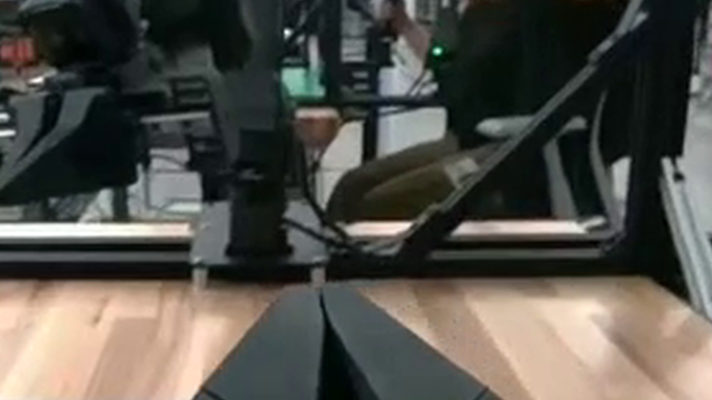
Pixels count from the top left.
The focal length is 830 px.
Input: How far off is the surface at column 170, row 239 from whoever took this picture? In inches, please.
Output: 31.5
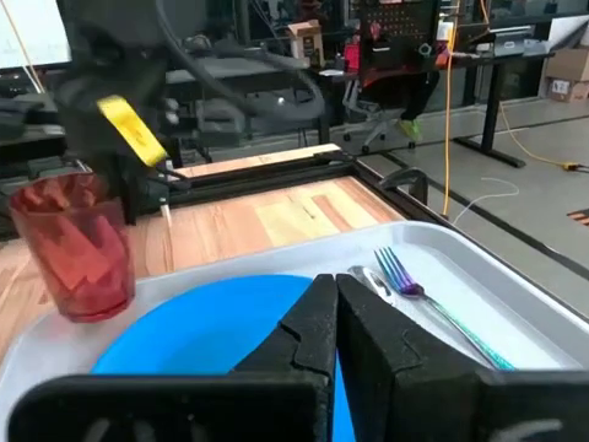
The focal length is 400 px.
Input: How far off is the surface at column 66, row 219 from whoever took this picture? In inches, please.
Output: 12.1
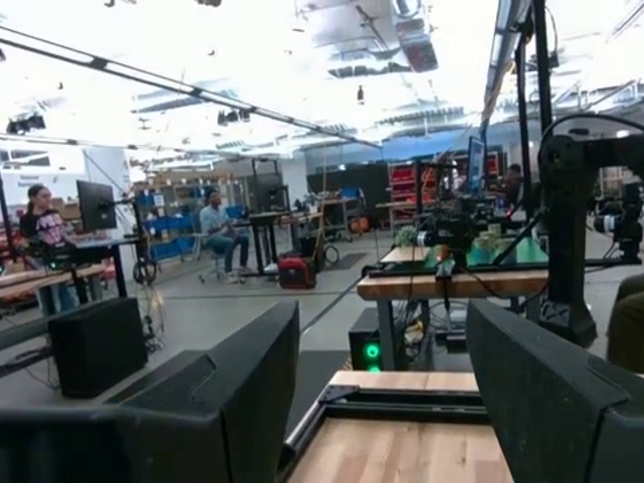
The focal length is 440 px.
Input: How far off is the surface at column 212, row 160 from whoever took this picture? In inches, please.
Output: 236.7
